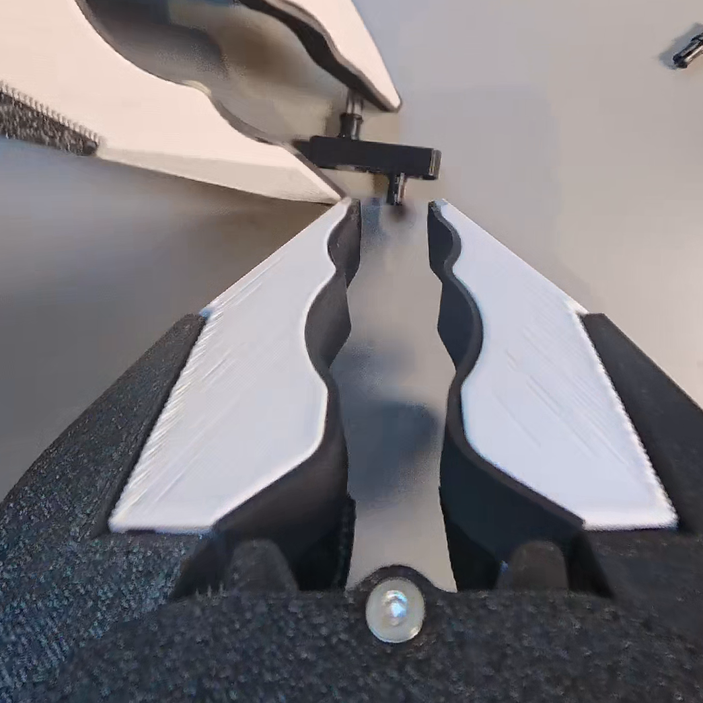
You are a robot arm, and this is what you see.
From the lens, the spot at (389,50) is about 154 mm away.
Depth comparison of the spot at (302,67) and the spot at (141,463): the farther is the spot at (302,67).
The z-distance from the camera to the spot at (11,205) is 177 mm.
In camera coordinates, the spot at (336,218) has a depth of 120 mm.
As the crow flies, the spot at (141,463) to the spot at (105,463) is 5 mm.
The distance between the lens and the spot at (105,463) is 76 mm.
